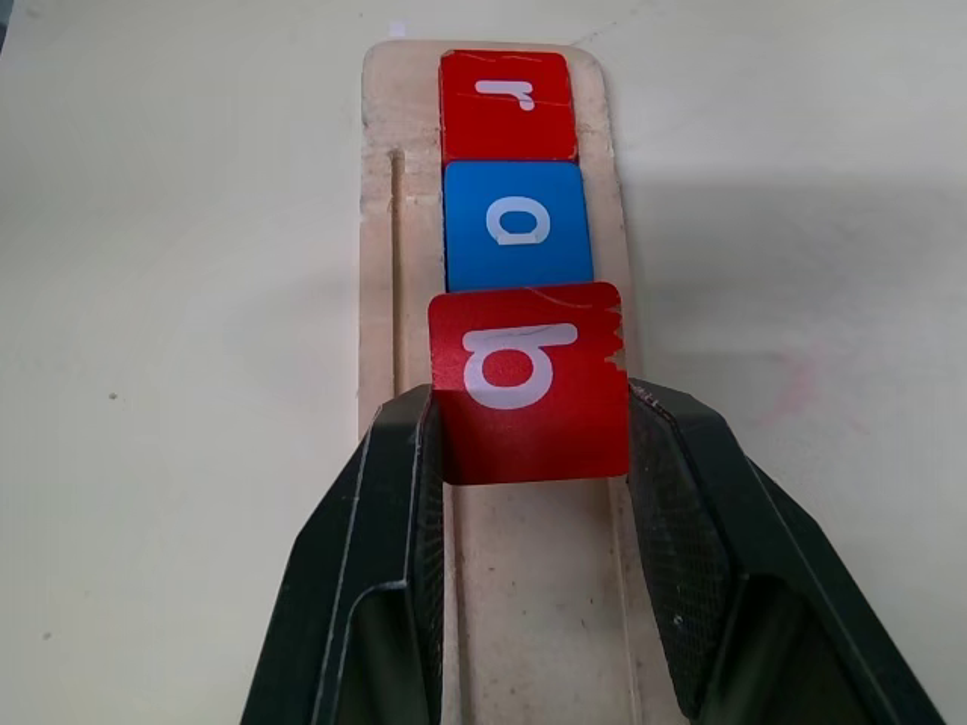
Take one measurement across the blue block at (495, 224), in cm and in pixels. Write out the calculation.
Real size ≈ 3.1 cm
Edge pixels: (444, 227), (586, 219)
Apparent size = √((586 − 444)² + (227 − 219)²) = 142 px
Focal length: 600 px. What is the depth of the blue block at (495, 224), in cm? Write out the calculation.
Distance = focal length × real size / apparent size = 600 × 3.1 / 142 = 13.1 cm
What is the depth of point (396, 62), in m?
0.146
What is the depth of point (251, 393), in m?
0.126
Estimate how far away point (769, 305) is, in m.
0.139
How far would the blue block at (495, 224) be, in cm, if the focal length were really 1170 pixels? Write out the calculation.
Distance = focal length × real size / apparent size = 1170 × 3.1 / 142 = 25.5 cm
